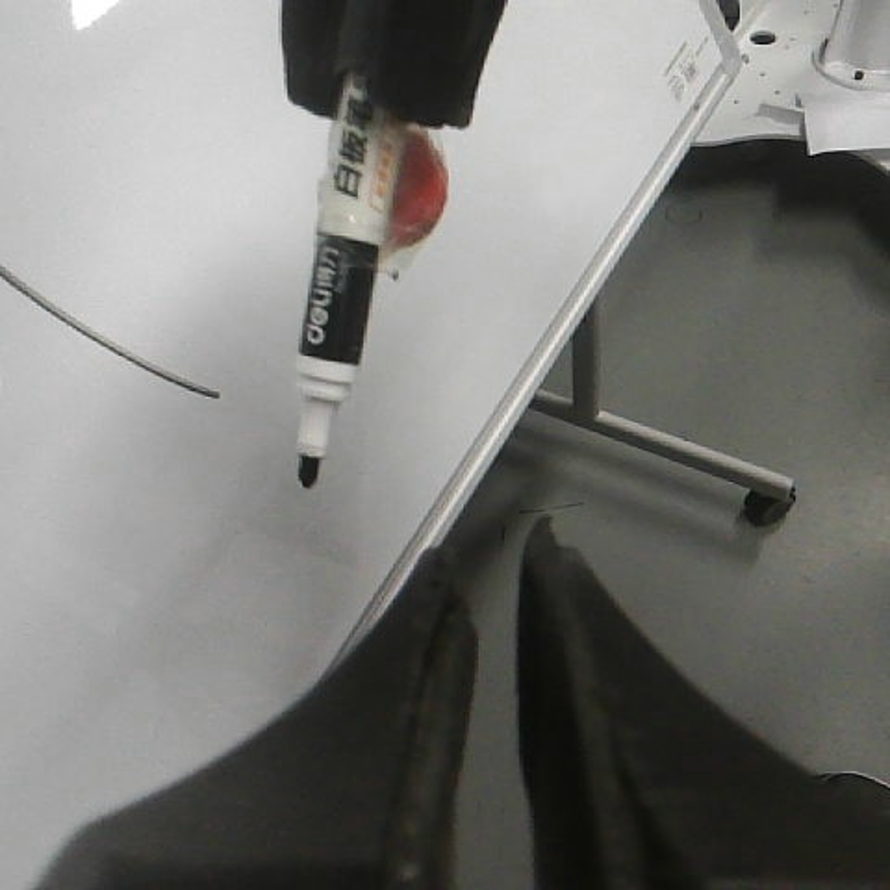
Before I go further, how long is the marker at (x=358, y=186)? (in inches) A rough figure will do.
4 inches
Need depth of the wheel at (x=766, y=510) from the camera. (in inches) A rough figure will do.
52 inches
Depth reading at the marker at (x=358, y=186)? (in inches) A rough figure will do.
8 inches
